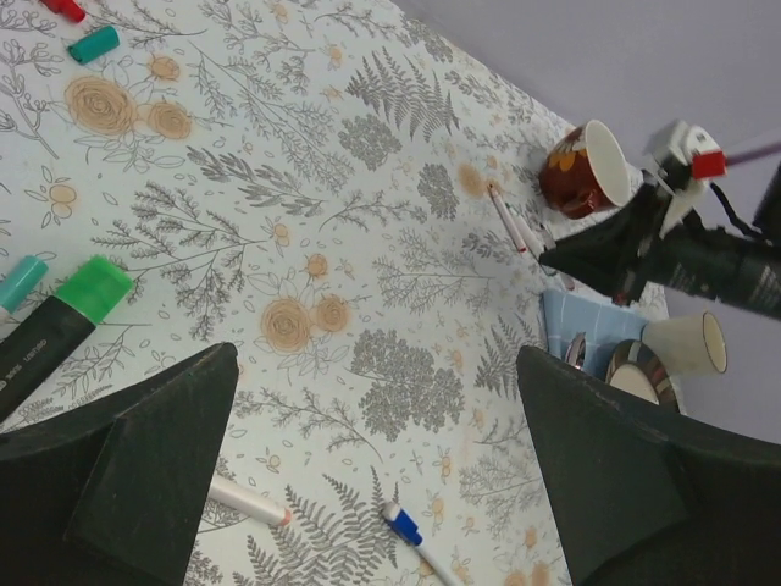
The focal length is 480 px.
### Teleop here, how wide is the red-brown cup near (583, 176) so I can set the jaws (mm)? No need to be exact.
116 millimetres.

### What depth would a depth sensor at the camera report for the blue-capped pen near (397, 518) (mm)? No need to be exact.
356 millimetres.

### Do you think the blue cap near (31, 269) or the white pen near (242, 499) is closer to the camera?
The blue cap.

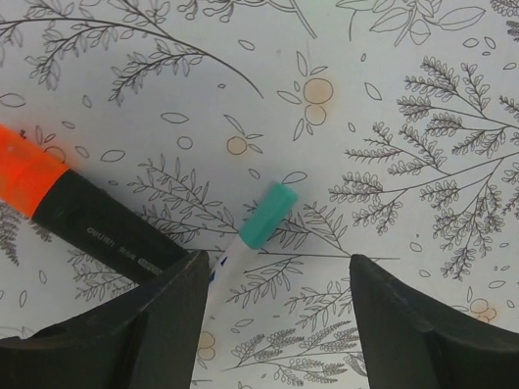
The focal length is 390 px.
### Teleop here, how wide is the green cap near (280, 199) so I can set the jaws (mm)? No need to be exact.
12 millimetres.

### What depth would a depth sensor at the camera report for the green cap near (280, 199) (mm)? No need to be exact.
168 millimetres.

